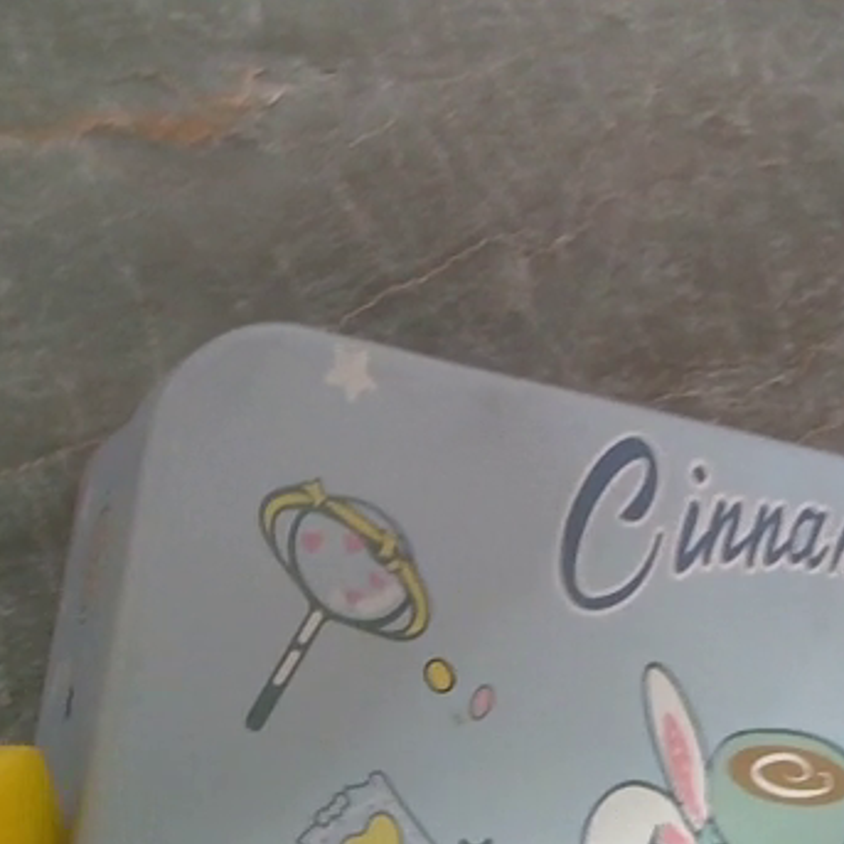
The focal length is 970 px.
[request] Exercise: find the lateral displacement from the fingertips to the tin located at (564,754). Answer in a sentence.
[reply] My estimate is 3 millimetres right.
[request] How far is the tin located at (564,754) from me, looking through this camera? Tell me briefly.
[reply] Somewhere near 116 millimetres.
